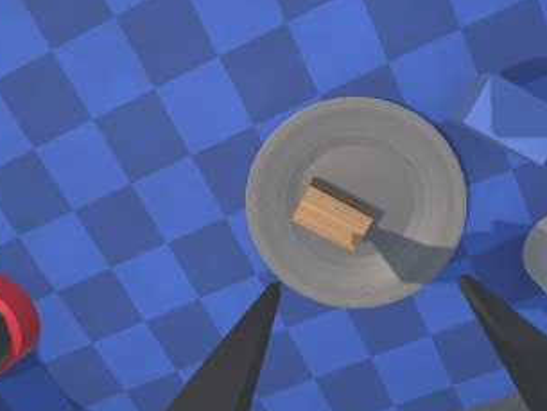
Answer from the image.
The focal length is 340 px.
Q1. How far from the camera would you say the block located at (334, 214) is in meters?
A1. 0.236 m

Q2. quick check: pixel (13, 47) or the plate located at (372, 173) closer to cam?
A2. The plate located at (372, 173)

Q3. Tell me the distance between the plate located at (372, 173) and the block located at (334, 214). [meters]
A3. 0.045 m

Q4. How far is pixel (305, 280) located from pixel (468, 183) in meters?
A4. 0.147 m

